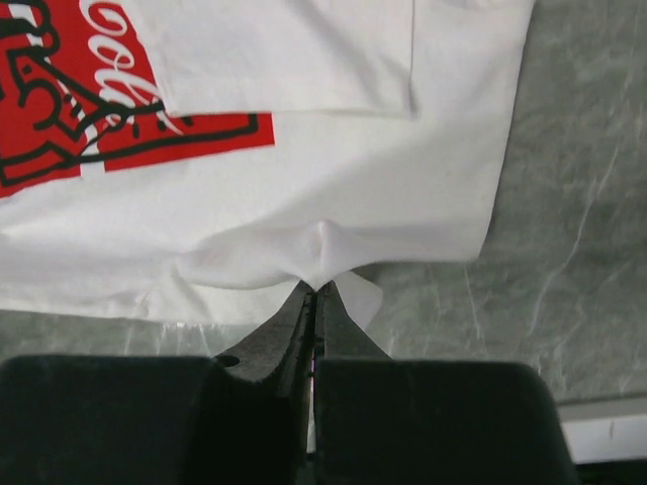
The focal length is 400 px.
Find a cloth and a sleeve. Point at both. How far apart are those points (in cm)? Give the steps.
Cloth: pixel (273, 201), depth ≈ 29.0 cm
Sleeve: pixel (225, 56), depth ≈ 27.9 cm
Difference across the image ≈ 10.7 cm
Depth difference = 29.0 − 27.9 = 1.1 cm
Distance = √(difference across the image² + depth difference²) = √(10.7² + 1.1²) = 10.8 cm
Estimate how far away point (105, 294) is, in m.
0.324
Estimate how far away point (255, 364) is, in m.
0.073
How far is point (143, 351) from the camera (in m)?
0.326
